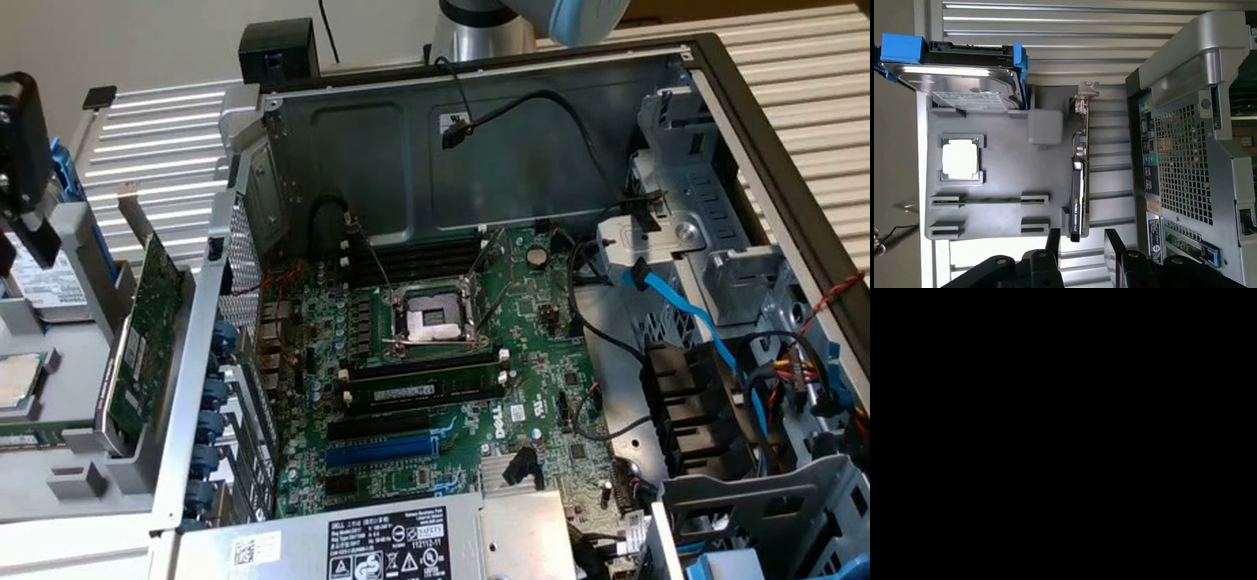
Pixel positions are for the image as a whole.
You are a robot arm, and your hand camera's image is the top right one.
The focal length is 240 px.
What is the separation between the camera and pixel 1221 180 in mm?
191

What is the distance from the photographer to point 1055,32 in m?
0.34

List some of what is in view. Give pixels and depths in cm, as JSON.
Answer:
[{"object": "processor", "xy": [961, 158], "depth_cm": 30.1}, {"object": "hard drive", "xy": [964, 81], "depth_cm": 19.5}, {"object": "gpu", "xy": [1077, 198], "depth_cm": 25.3}, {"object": "grey moulded parts fixture", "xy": [1006, 174], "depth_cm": 31.9}]

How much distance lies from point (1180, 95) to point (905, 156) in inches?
48.64

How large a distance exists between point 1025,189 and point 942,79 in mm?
178

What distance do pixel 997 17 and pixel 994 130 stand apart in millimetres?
166

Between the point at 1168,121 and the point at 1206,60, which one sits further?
the point at 1168,121

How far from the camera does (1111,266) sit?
0.366 ft

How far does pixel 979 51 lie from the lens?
177mm

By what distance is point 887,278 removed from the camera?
107.7cm

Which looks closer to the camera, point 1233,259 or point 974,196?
point 1233,259

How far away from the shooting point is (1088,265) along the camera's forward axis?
1.080ft

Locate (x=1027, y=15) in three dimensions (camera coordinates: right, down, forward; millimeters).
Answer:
(-55, -191, 341)

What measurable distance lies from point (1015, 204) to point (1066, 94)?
168 mm

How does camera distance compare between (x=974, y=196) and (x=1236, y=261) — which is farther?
(x=974, y=196)

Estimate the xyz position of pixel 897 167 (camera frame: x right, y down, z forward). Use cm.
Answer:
(-79.0, 9.8, 109.5)

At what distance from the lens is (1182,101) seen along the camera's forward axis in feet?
0.78

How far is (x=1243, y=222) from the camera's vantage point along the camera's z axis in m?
0.18
